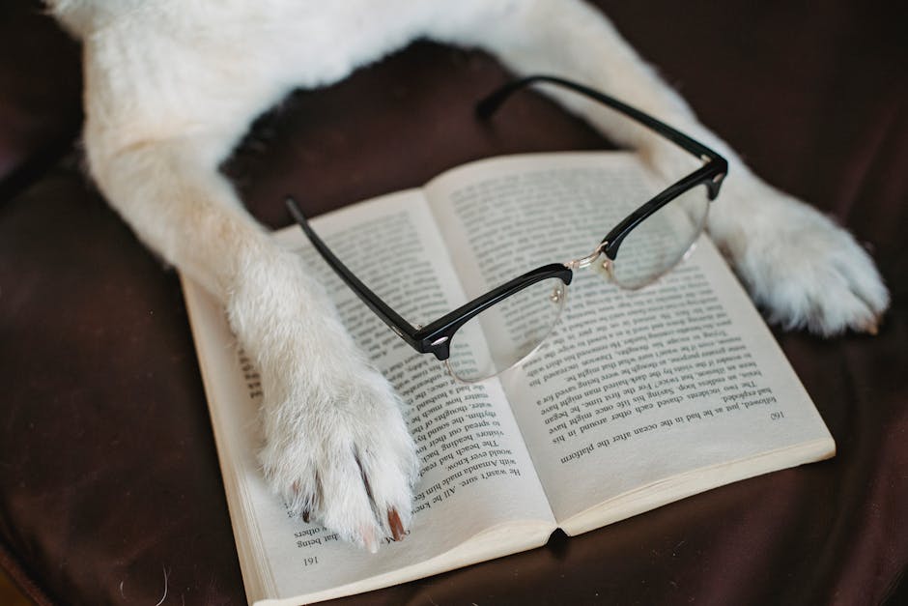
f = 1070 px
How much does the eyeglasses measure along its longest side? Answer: ~14 cm
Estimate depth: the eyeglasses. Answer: ~40 cm
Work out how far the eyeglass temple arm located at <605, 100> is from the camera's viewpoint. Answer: ~46 cm
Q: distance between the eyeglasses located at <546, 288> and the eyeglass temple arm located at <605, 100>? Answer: ~10 cm
